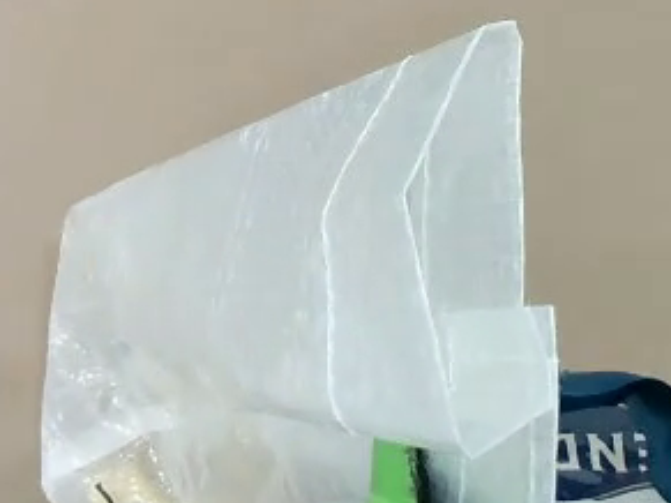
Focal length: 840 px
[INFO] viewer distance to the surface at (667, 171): 443 millimetres
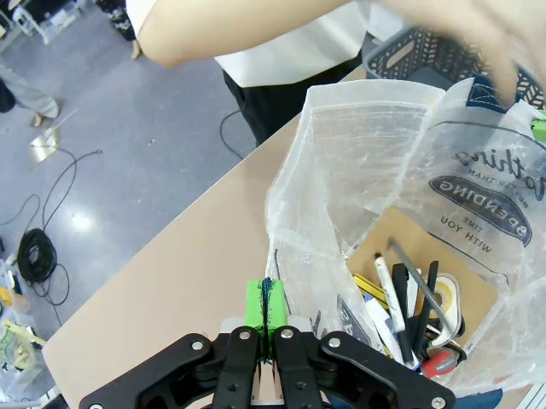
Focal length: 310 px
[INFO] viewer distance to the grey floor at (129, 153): 1651 millimetres
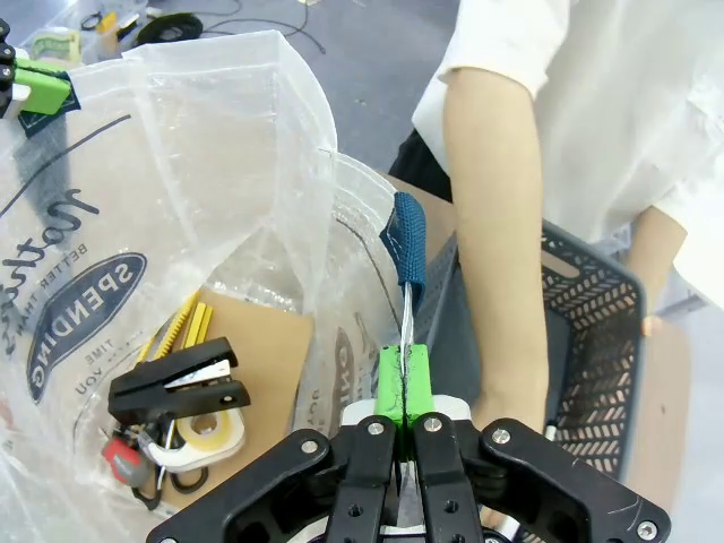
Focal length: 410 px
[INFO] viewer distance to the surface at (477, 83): 298 millimetres
